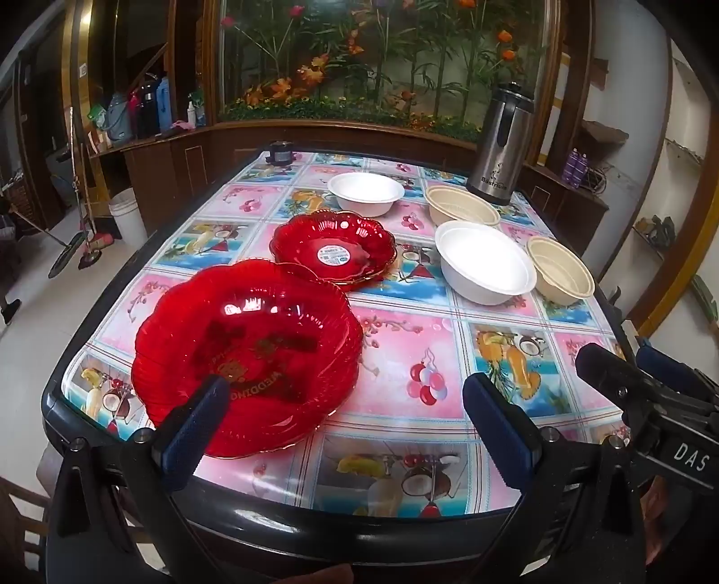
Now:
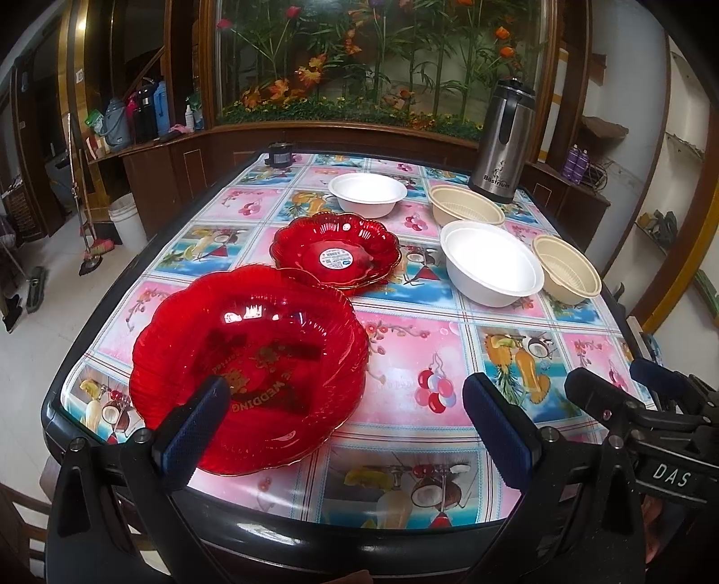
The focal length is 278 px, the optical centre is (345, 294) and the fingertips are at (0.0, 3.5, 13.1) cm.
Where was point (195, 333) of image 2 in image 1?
[196, 323]
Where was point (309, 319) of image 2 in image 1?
[306, 312]
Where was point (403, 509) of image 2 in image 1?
[394, 497]
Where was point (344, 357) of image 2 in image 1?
[339, 349]
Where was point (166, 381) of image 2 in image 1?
[167, 370]
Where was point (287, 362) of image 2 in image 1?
[284, 353]
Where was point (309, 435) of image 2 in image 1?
[303, 423]
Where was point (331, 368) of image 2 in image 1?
[326, 359]
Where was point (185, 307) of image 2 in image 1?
[186, 298]
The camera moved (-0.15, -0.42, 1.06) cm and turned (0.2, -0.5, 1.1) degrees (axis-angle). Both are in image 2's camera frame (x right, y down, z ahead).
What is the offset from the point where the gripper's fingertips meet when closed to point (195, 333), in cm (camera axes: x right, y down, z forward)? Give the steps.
Same point in image 1: (196, 323)
Lens distortion: too large to triangulate
Estimated depth: about 25.3 cm
Right of the camera: about -15.3 cm
Down from the camera: about 3.9 cm
From the fingertips = (right, down, depth) - fingertips = (-15.3, 3.9, 25.3) - (0.0, 3.5, 13.1) = (-15.3, 0.4, 12.2) cm
Between the fingers? no
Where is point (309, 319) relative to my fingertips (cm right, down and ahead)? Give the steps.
Same point in image 1: (306, 312)
Lens distortion: small
Corrected for the turn = (306, 312) rotated by (-0.2, 0.5, -1.1) degrees = (309, 314)
Disparity in y = 314 - 319 = -5 px, too small to triangulate
Estimated depth: about 27.7 cm
Right of the camera = (x - centre x) * depth / focal length = (309 - 345) * 27.7 / 278 = -3.6 cm
Down from the camera = (y - centre y) * depth / focal length = (319 - 294) * 27.7 / 278 = 2.5 cm
From the fingertips = (right, down, depth) - fingertips = (-3.6, 2.5, 27.7) - (0.0, 3.5, 13.1) = (-3.6, -1.0, 14.6) cm
Between the fingers? no
